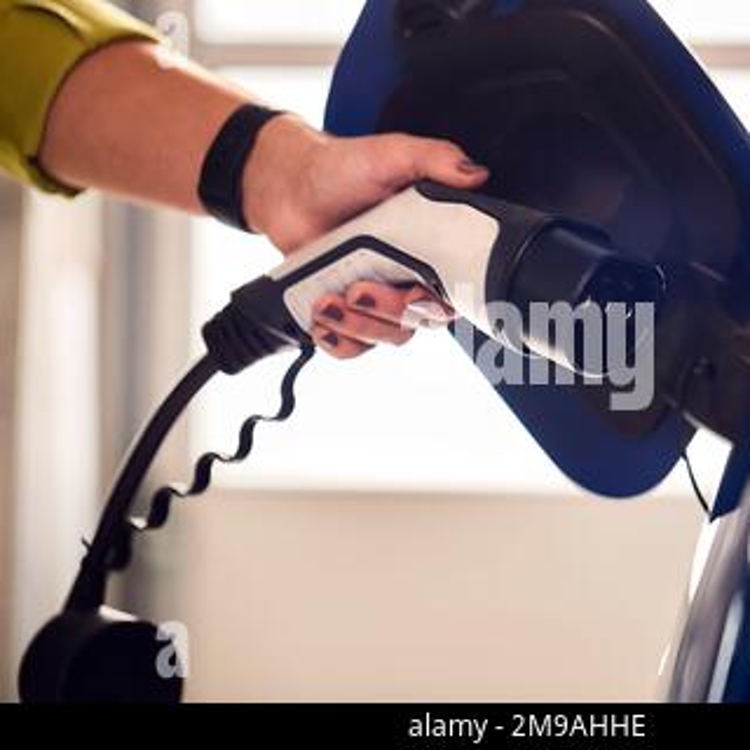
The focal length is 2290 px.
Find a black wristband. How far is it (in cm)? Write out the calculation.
Pixel: (230, 165)
Endpoints: (216, 216), (249, 104)
Span in pixels = √((249 - 216)² + (216 - 104)²) = 117 px
True span ≈ 6.1 cm
Depth = focal length × true span / span in pixels = 2290 × 6.1 / 117 = 119.4 cm
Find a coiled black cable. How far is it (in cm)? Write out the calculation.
Pixel: (223, 458)
Endpoints: (137, 530), (312, 355)
Span in pixels = √((312 - 137)² + (530 - 355)²) = 247 px
True span ≈ 13.1 cm
Depth = focal length × true span / span in pixels = 2290 × 13.1 / 247 = 121.5 cm
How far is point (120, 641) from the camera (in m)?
1.076
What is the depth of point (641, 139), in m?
0.974
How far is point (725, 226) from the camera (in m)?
0.957
